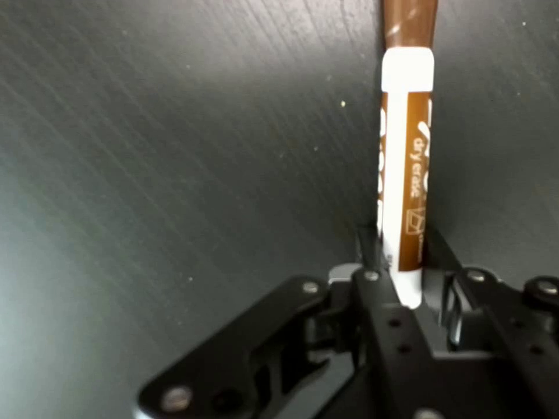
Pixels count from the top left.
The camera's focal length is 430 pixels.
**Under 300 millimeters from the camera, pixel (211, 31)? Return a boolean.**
True

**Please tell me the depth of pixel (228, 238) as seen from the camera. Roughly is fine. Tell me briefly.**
The scene depth at pixel (228, 238) is 172 millimeters.

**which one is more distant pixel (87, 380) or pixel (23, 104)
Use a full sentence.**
Given pixel (87, 380) and pixel (23, 104), the farther one from the lens is pixel (87, 380).

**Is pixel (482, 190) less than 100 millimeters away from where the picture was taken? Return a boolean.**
False

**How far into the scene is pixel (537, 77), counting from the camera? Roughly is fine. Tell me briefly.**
Pixel (537, 77) has a depth from the camera of 147 millimeters.

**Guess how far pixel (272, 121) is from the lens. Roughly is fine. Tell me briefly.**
Looking through the camera, pixel (272, 121) is about 159 millimeters away.

